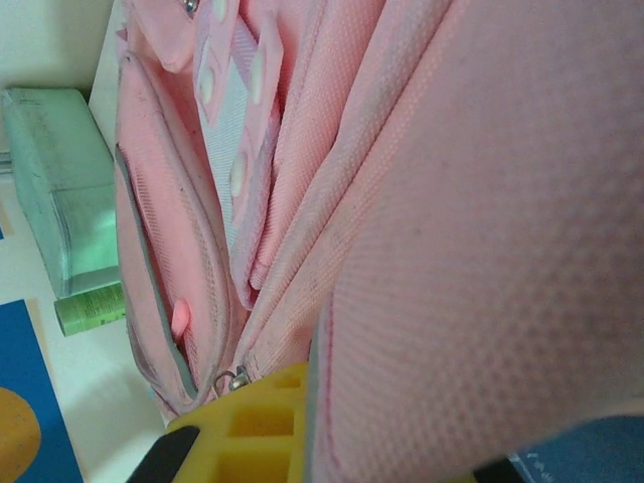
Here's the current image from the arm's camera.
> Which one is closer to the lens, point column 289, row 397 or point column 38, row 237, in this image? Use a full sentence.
Weighing point column 289, row 397 against point column 38, row 237 for camera distance, the nearer is point column 289, row 397.
